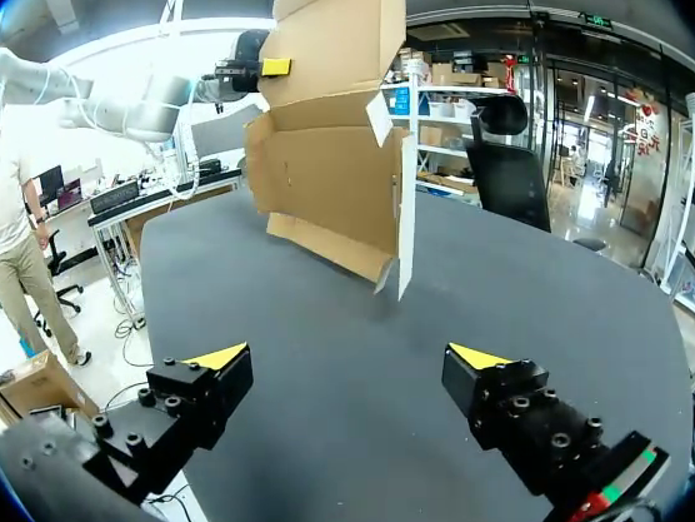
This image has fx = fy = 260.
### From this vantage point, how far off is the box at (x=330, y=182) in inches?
Around 12.6 inches

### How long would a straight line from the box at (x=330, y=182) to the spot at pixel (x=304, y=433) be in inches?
Around 10.8 inches

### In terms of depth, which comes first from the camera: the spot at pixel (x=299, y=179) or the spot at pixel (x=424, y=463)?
The spot at pixel (x=424, y=463)

